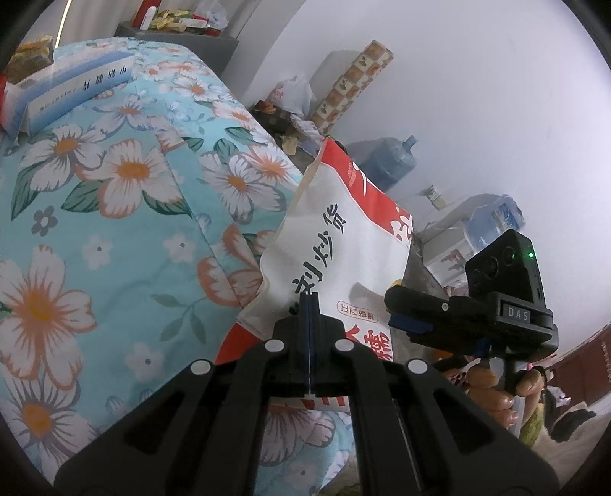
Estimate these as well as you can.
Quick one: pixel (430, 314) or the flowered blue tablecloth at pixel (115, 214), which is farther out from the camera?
Pixel (430, 314).
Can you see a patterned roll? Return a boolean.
True
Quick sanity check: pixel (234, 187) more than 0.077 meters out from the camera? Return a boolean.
True
